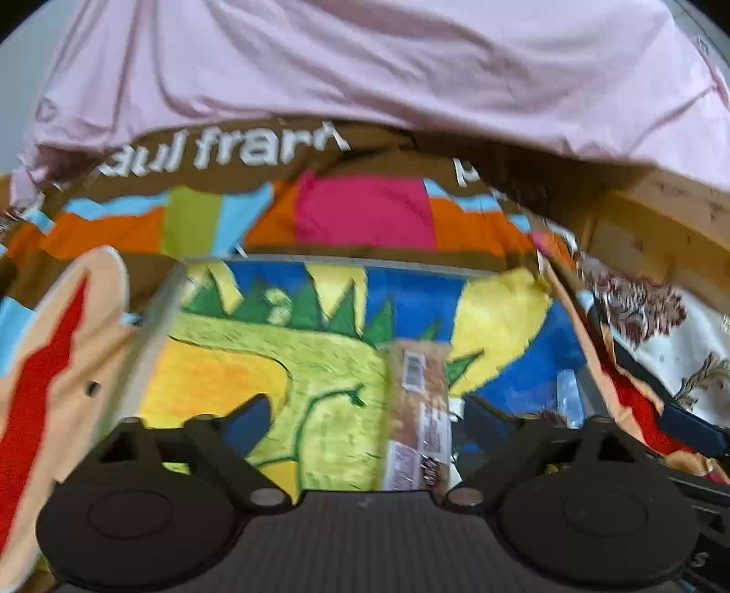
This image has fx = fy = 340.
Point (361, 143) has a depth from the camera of 36.7cm.
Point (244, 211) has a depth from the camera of 31.6cm.
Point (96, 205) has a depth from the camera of 28.1cm.
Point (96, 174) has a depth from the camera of 30.3cm.
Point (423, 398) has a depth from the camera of 20.3cm.
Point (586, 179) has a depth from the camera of 46.4cm.
